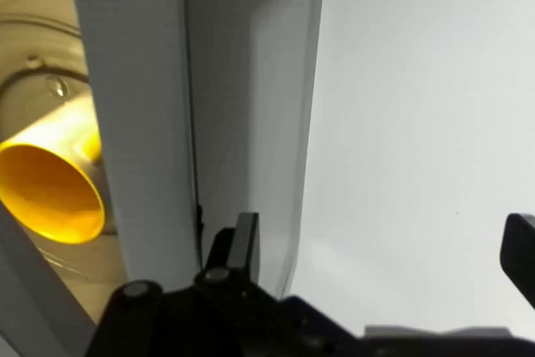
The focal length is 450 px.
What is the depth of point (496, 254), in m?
0.427
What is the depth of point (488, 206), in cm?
40.0
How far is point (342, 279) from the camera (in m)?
0.485
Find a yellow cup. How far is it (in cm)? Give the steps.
Position in the image: (48, 171)
Edge pixels: (38, 119), (57, 241)
Size in the image = √((57 - 38)² + (241 - 119)²) = 123 px
Real size ≈ 8.7 cm
Distance from the camera = focal length · real size / size in the image = 450 · 8.7 / 123 = 31.8 cm
